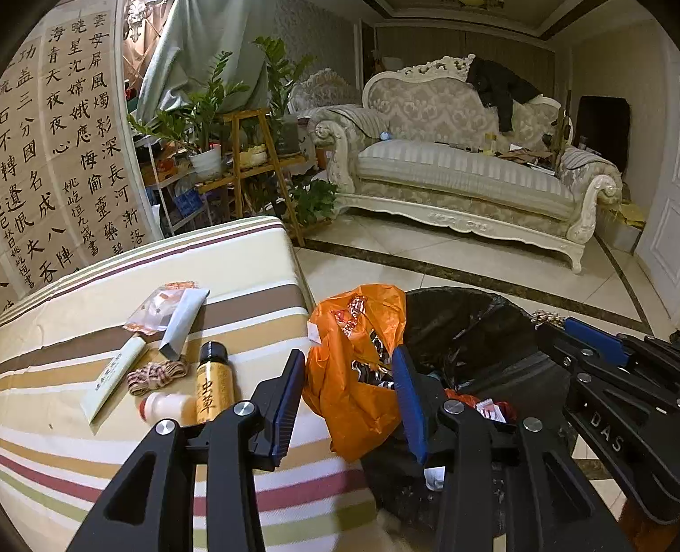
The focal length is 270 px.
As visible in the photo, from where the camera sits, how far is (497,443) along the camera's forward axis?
2.27 inches

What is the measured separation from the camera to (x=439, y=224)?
1455 mm

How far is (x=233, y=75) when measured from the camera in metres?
1.08

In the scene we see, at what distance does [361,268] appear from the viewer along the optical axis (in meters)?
1.30

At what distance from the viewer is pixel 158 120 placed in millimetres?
855

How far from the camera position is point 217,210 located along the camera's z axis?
141.6cm

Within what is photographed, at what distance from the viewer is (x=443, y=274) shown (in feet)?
4.03

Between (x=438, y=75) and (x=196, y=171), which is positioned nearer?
(x=196, y=171)

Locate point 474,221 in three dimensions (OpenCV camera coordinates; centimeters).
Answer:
(73.7, -30.7, 135.0)

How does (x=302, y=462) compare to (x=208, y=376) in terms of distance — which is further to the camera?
(x=208, y=376)

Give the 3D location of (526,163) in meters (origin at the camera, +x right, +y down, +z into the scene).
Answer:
(1.029, -0.646, 1.156)

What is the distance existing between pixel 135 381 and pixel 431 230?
1614mm

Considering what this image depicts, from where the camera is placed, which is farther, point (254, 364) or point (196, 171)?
point (196, 171)

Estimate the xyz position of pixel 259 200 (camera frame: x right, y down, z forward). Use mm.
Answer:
(-416, -389, 1322)

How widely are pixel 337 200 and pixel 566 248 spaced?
1.41m

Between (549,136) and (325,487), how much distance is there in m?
2.13

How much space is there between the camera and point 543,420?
0.647 ft

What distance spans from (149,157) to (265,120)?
0.59m

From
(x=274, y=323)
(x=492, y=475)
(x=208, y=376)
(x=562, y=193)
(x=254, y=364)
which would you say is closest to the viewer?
(x=492, y=475)

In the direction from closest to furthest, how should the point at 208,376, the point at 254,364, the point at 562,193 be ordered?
the point at 208,376
the point at 254,364
the point at 562,193

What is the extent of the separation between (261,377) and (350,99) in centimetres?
410.1

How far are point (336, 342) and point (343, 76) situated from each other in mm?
4486

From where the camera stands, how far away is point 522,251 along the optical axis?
1.36 meters
